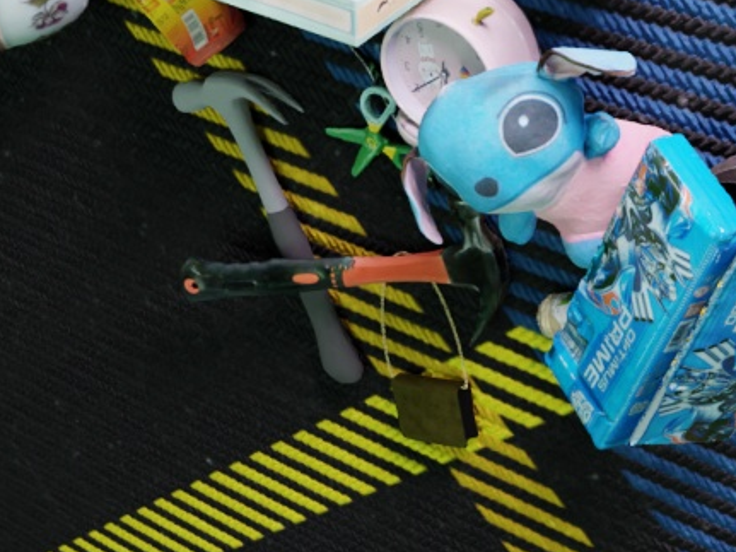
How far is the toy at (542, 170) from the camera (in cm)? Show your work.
Endpoints: (622, 50), (511, 242)
Actual span ≈ 15.4 cm
Span in the image = √((622 − 511)² + (242 − 50)²) = 222 px
Focal length ≈ 1570 px
Depth = focal length × actual span ÷ span in the image = 1570 × 15.4 ÷ 222 = 108.9 cm
